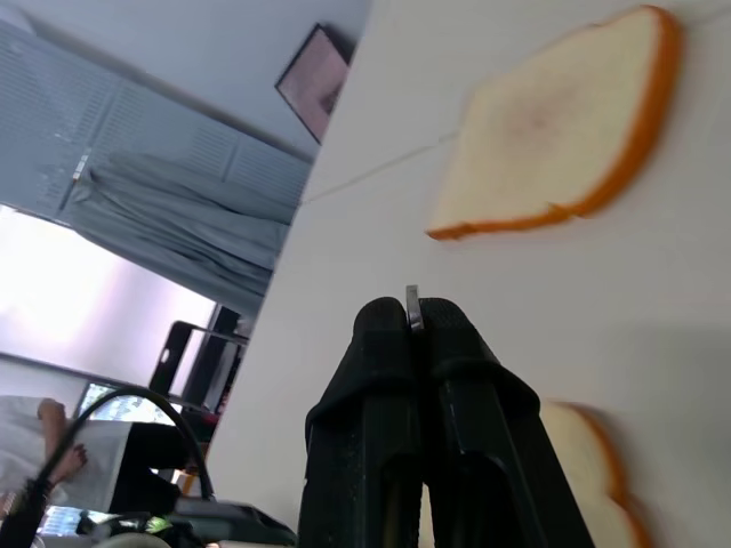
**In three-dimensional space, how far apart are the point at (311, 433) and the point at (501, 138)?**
roughly 22.4 centimetres

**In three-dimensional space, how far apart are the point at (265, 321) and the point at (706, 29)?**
roughly 53.7 centimetres

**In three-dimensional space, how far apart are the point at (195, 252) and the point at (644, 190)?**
roughly 137.3 centimetres

